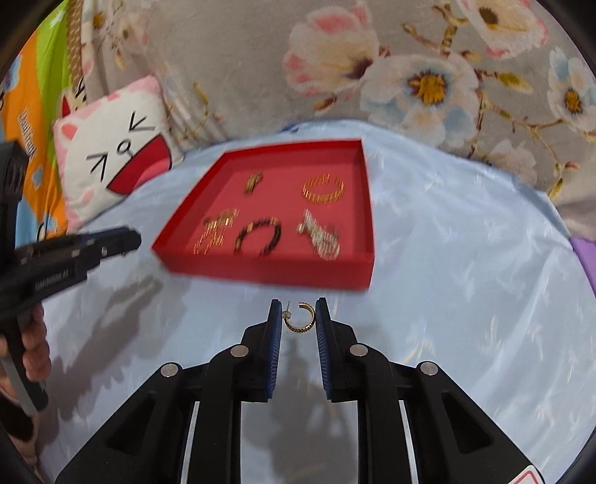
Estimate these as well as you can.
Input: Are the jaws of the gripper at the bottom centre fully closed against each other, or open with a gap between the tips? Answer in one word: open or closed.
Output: Open
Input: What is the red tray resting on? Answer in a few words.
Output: A light blue patterned cloth
Input: How far is point (183, 304) from the pale blue cloth seen at (466, 279)? No need to be exact.
Output: From point (183, 304) to the pale blue cloth seen at (466, 279) it is 322 millimeters.
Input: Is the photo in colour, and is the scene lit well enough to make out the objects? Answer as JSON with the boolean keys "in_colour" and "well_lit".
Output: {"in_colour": true, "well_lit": true}
